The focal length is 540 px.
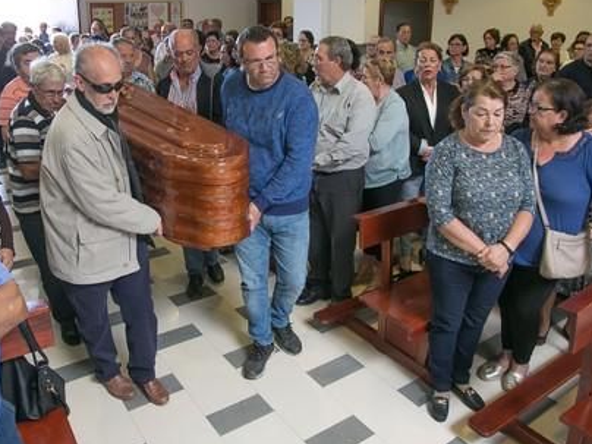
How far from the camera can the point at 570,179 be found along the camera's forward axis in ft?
7.63

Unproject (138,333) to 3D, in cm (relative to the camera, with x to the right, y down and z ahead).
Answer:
(-71, 50, 240)

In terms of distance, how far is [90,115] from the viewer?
200 centimetres

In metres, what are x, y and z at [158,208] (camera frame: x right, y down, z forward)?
(-0.58, -0.06, 2.28)

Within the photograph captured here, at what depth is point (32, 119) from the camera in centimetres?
253

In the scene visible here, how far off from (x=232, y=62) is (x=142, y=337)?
12.2 feet

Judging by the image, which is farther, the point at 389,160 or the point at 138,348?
the point at 389,160

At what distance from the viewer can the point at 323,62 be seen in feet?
9.63

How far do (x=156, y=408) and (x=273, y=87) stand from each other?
1566 mm

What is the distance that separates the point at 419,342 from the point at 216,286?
1.46 m

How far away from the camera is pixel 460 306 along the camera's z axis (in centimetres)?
238

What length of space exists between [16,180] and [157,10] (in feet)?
31.6

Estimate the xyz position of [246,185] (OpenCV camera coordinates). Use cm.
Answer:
(-21, -15, 223)

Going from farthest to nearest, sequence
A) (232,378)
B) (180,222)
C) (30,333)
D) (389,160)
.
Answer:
(389,160) → (232,378) → (180,222) → (30,333)

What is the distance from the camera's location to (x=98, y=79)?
195 cm

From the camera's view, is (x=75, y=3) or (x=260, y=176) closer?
(x=260, y=176)

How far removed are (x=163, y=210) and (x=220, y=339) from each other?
1.10 m

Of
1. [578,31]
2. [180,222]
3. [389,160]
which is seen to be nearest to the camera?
[180,222]

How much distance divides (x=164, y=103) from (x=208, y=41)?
8.35ft

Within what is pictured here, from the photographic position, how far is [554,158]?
2330mm

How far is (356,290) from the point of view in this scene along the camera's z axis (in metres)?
3.64

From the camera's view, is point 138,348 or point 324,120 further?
point 324,120

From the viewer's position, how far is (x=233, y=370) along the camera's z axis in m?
2.82
